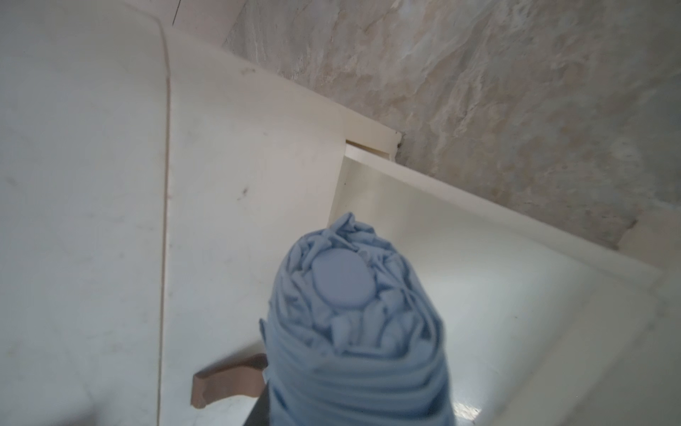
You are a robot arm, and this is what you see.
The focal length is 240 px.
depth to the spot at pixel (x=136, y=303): 3.2 inches
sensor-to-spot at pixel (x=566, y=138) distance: 4.7 inches
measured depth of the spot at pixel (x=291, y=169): 4.0 inches
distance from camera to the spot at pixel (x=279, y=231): 4.4 inches
